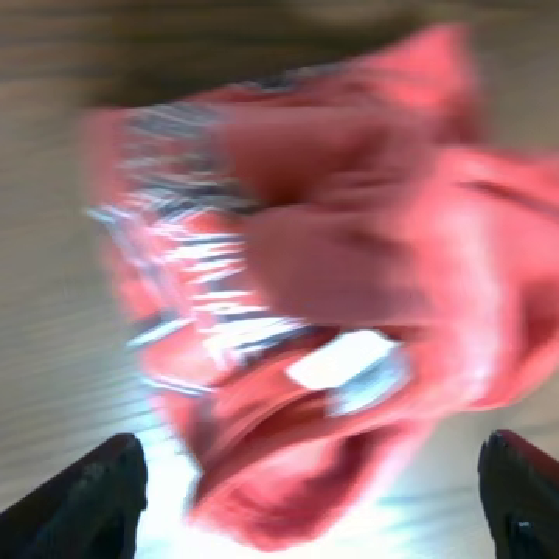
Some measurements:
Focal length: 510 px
Is the coral cloth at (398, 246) positioned to the left or right of the gripper in this frame? -> Right
Along the approach axis, how far is the coral cloth ahead of the jaws? (Unit: meters) -> 0.075 m
Need the vertical delta between the gripper's pointing axis and the coral cloth in gripper coordinates. (Unit: meters) -> Up: 0.013 m
